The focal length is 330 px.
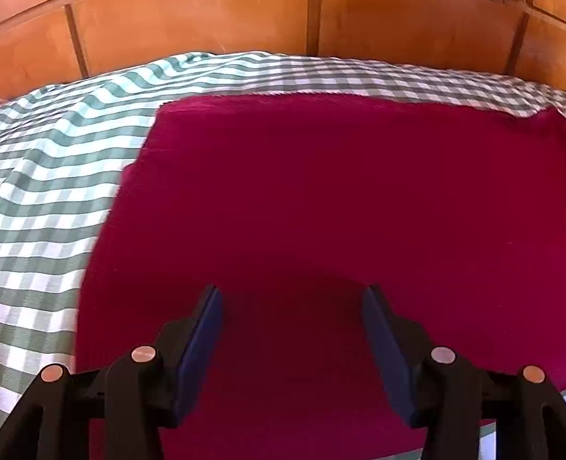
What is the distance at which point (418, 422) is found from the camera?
6.5 cm

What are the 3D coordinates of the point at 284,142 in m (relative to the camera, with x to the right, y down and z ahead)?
(0.001, -0.057, 0.208)

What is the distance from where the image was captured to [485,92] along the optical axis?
333 mm

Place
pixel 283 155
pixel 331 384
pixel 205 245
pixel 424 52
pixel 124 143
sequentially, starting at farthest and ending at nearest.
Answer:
pixel 424 52 > pixel 124 143 > pixel 283 155 > pixel 205 245 > pixel 331 384

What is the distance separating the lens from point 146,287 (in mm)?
143

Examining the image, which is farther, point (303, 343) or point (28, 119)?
point (28, 119)

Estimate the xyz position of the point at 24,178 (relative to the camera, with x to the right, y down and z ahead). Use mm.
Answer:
(-240, -43, 228)

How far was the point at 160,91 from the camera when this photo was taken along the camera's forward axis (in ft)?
1.053

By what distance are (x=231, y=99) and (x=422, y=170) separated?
15.3 cm

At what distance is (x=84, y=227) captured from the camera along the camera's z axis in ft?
0.674

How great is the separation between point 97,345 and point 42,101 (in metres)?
0.455

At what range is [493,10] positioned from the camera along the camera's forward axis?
366mm

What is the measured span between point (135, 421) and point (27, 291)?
0.594 ft

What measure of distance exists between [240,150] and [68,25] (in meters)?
0.461

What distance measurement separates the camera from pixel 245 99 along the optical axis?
0.240 metres

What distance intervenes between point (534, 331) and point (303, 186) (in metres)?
0.154

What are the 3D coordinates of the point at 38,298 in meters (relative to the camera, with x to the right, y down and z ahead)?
(-0.159, 0.047, 0.165)

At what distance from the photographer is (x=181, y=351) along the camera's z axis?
0.082 meters

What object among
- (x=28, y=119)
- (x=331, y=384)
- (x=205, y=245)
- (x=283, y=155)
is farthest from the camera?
(x=28, y=119)

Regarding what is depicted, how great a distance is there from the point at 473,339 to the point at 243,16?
481 millimetres

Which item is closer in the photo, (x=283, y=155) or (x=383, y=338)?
(x=383, y=338)

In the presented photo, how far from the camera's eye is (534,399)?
0.178 feet

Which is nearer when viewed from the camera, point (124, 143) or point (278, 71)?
point (124, 143)
